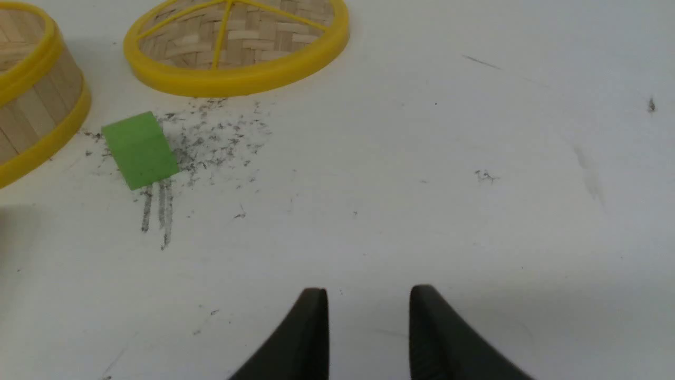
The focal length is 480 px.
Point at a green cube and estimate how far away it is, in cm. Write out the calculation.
Pixel: (144, 157)
Opposite edges: (126, 119), (155, 181)
Size in the image = sqrt((155 - 126)^2 + (181 - 119)^2) = 68 px
True size ≈ 4.5 cm
Distance = focal length * true size / size in the image = 480 * 4.5 / 68 = 31.8 cm
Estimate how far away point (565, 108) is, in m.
0.355
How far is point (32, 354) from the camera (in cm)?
24.6
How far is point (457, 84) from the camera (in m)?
0.389
